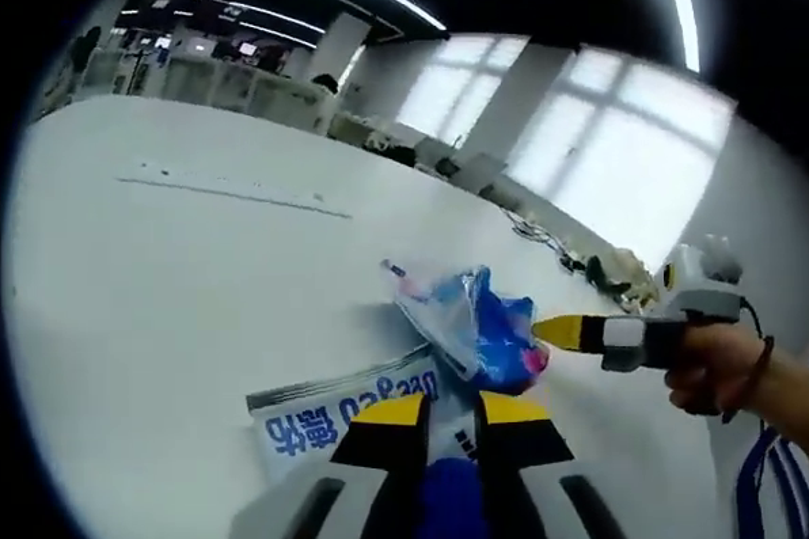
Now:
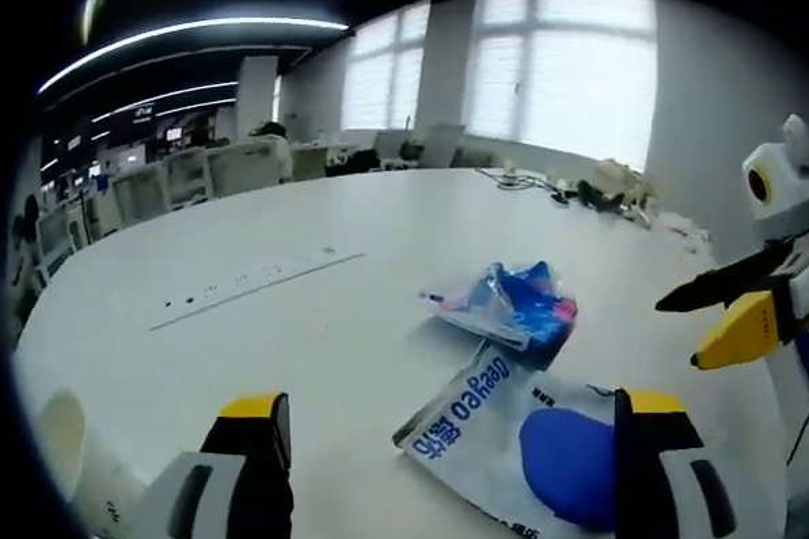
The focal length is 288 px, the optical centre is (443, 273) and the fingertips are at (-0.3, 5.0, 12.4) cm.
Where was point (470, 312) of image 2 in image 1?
[426, 306]
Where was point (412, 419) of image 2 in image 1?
[283, 390]
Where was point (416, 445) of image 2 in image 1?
[270, 424]
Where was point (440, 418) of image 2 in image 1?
[318, 408]
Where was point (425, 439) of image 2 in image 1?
[286, 423]
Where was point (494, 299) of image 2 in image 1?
[462, 302]
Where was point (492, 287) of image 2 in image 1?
[465, 286]
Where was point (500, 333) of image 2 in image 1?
[447, 346]
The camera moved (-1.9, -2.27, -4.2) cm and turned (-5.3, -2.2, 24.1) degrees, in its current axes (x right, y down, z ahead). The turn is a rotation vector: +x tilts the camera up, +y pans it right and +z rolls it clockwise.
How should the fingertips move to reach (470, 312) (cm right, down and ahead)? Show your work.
Same point in image 1: (426, 306)
Lens distortion: small
With the camera's turn undone = (426, 306) rotated by (5.3, 2.2, -24.1) degrees = (446, 282)
Parallax in y = 282 - 312 = -30 px
Pixels from centre = 282 - 273 = 9 px
Depth = (focal length * move down - pixels from centre * move ahead) / parallax = (288 * (-2.27) - 9 * (-4.2)) / (-30) = (-653.76 - (-37.8)) / (-30) = -615.96 / (-30) = 20.5 cm
Right of the camera = (x - centre x) * depth / focal length = (470 - 443) * 20.5 / 288 = 1.9 cm
Down from the camera = (y - centre y) * depth / focal length = (312 - 273) * 20.5 / 288 = 2.8 cm
Offset = (right, down, depth) - fingertips = (1.9, 2.8, 20.5) - (-0.3, 5.0, 12.4) = (2.2, -2.2, 8.1) cm
Between the fingers? no
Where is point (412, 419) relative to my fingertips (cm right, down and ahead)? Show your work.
Same point in image 1: (283, 390)
Lens distortion: too large to triangulate
Estimated depth: about 14.4 cm
Right of the camera: about -1.7 cm
Down from the camera: about 8.1 cm
Offset = (right, down, depth) - fingertips = (-1.7, 8.1, 14.4) - (-0.3, 5.0, 12.4) = (-1.4, 3.1, 2.0) cm
Between the fingers? no
